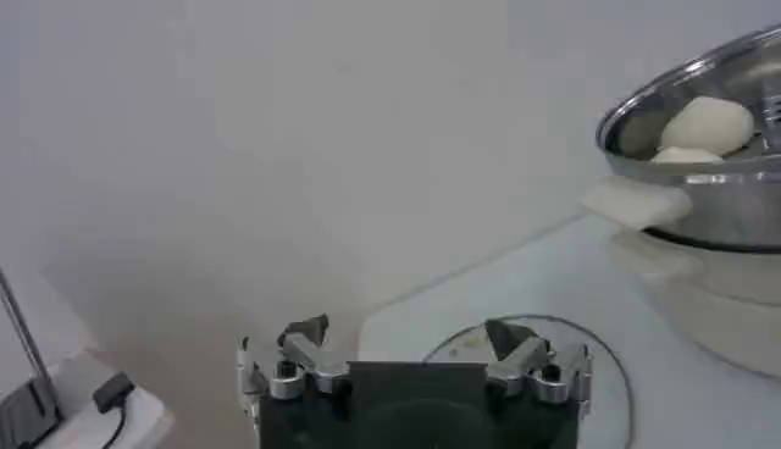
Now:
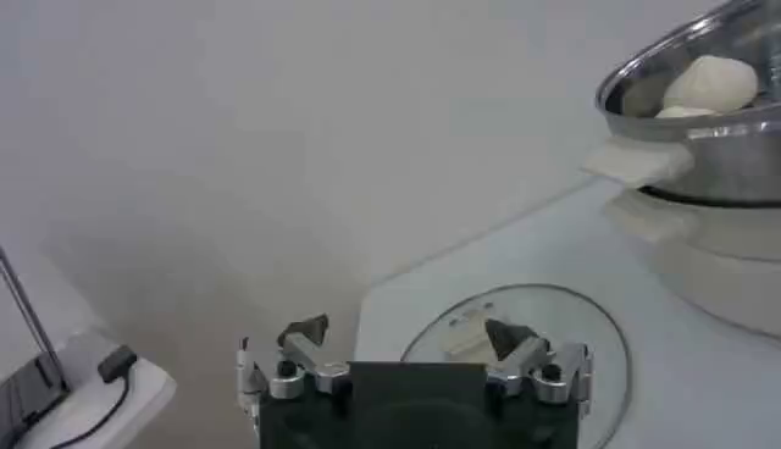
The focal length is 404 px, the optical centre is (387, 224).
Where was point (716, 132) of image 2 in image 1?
[714, 179]
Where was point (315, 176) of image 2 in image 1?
[317, 202]
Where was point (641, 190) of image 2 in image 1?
[642, 231]
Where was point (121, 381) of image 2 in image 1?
[117, 411]
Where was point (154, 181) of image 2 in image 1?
[157, 204]
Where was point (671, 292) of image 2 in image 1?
[673, 327]
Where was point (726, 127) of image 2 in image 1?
[723, 175]
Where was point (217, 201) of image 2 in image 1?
[219, 225]
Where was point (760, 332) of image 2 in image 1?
[764, 374]
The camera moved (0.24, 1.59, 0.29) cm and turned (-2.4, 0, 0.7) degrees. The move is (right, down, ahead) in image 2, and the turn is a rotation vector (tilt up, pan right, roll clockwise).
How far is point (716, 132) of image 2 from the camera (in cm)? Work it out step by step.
In image 1: (714, 179)
Lens distortion: small
Corrected for the turn = (714, 179) rotated by (2.4, 0, -0.7) degrees = (715, 158)
Disparity in y = 158 - 132 = 26 px
Pixels from centre = 158 - 224 = -66 px
Depth = (focal length × move down - pixels from centre × move ahead) / disparity = (404 × 1.59 - (-66) × 0.29) / 26 = (642.36 - (-19.14)) / 26 = 661.5 / 26 = 25.4 cm
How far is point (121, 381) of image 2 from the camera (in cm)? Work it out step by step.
In image 1: (117, 411)
Lens distortion: small
Corrected for the turn = (117, 411) rotated by (2.4, 0, -0.7) degrees = (124, 394)
Disparity in y = 394 - 381 = 13 px
Pixels from centre = 394 - 224 = 170 px
Depth = (focal length × move down - pixels from centre × move ahead) / disparity = (404 × 1.59 - 170 × 0.29) / 13 = (642.36 - 49.3) / 13 = 593.06 / 13 = 45.6 cm
